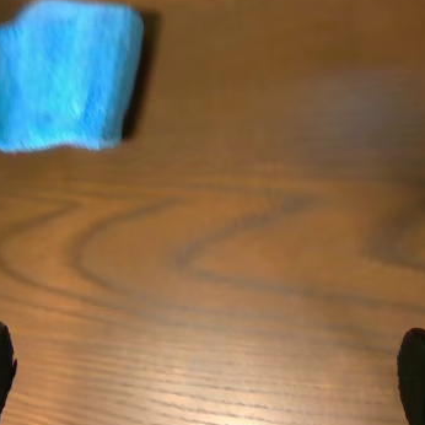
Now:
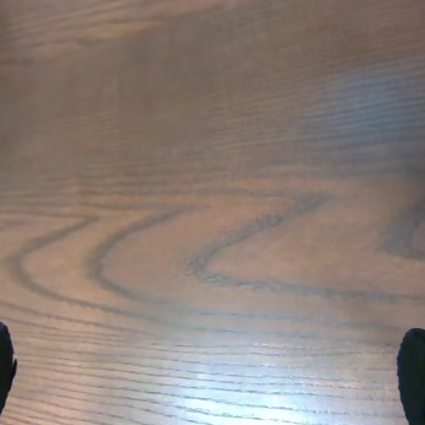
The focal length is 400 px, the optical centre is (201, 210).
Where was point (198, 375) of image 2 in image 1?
[175, 370]
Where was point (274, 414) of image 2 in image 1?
[249, 412]
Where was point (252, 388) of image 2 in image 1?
[229, 386]
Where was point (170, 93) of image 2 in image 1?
[161, 82]
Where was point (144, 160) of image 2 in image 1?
[131, 149]
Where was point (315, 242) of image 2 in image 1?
[299, 243]
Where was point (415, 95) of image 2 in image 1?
[408, 101]
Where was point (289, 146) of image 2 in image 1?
[279, 145]
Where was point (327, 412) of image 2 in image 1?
[302, 412]
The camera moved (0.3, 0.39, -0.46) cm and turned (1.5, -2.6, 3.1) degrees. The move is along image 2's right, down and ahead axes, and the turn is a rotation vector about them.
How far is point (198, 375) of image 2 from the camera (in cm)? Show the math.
Same point in image 1: (175, 370)
Lens distortion: small
Corrected for the turn = (175, 370) rotated by (-1.5, 2.6, -3.1) degrees = (202, 383)
Parallax in y = 383 - 375 = 8 px, too small to triangulate
Estimated depth ≈ 28.3 cm
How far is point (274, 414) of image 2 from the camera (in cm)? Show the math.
Same point in image 1: (249, 412)
Lens distortion: small
Corrected for the turn = (249, 412) rotated by (-1.5, 2.6, -3.1) degrees = (280, 423)
Parallax in y = 423 - 414 = 9 px, too small to triangulate
Estimated depth ≈ 25.7 cm
